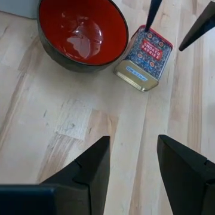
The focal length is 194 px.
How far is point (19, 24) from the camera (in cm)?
26.8
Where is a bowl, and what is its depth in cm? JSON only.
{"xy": [83, 30], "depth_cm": 27.1}
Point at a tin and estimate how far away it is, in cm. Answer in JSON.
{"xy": [144, 50], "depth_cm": 29.2}
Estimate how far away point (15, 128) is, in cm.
23.4
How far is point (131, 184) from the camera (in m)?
0.277
